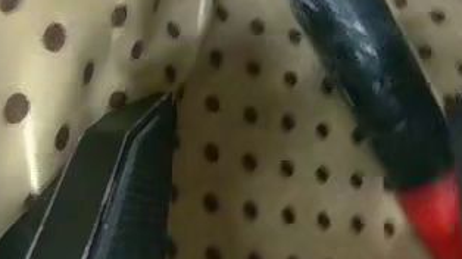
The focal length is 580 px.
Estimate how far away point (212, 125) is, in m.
0.118
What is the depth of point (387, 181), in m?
0.125
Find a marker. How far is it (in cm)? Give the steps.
Pixel: (334, 22)
Edge pixels: (322, 64), (396, 25)
Size in pixels = √((396 − 322)² + (64 − 25)²) = 84 px
Physical size ≈ 1.7 cm
Distance = focal length × physical size ÷ size in pixels = 580 × 1.7 ÷ 84 = 11.7 cm
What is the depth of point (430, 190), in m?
0.119
